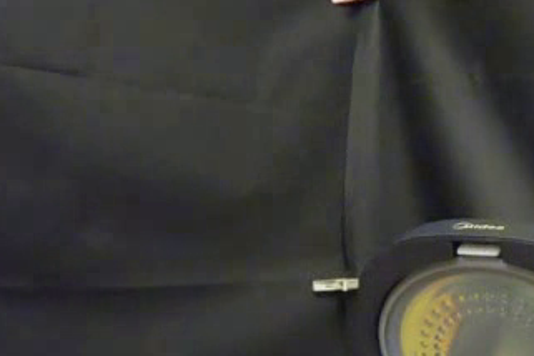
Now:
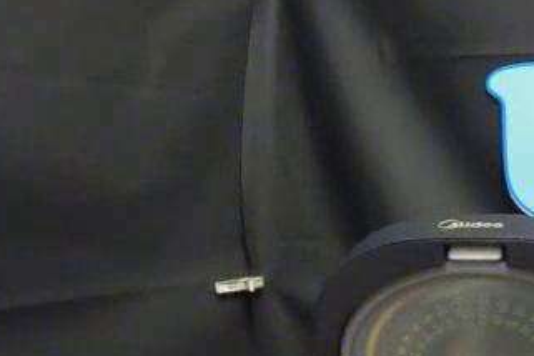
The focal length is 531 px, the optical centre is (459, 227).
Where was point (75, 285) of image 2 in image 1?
[181, 273]
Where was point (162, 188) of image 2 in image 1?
[268, 194]
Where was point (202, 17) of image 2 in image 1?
[310, 41]
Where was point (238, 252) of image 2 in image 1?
[338, 255]
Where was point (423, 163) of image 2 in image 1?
[508, 181]
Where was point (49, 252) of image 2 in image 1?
[159, 243]
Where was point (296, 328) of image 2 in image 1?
hidden
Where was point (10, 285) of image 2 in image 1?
[121, 269]
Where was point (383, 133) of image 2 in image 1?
[472, 151]
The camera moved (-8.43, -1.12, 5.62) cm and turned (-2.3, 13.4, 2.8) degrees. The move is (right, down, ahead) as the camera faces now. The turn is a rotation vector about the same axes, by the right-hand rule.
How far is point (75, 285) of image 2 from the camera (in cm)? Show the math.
Same point in image 1: (181, 273)
Lens distortion: too large to triangulate
Estimated depth ≈ 68.2 cm
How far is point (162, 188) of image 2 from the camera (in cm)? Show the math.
Same point in image 1: (268, 194)
Lens distortion: too large to triangulate
Estimated depth ≈ 83.5 cm
